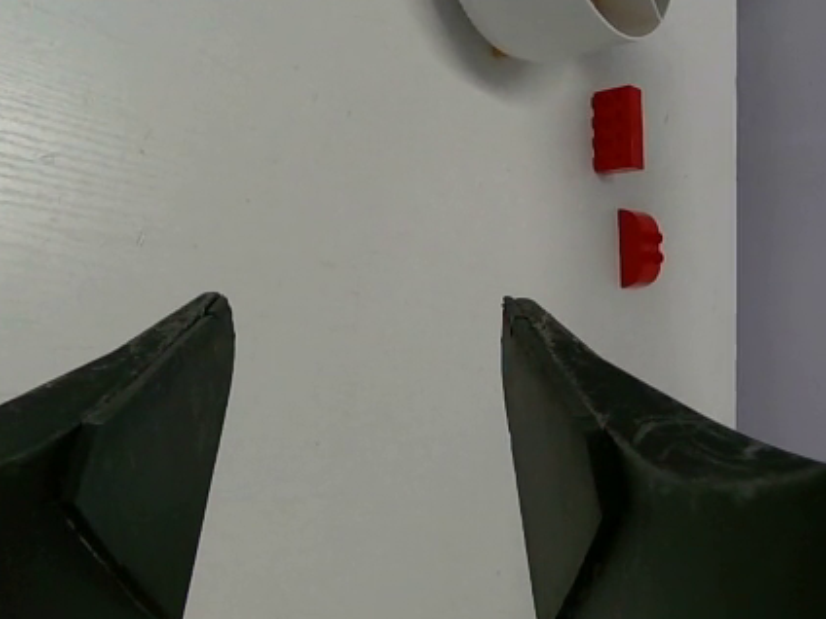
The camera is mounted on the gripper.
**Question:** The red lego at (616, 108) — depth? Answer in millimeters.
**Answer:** 583 millimeters.

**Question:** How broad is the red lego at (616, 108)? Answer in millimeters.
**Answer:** 37 millimeters.

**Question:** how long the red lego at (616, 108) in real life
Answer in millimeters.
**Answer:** 64 millimeters.

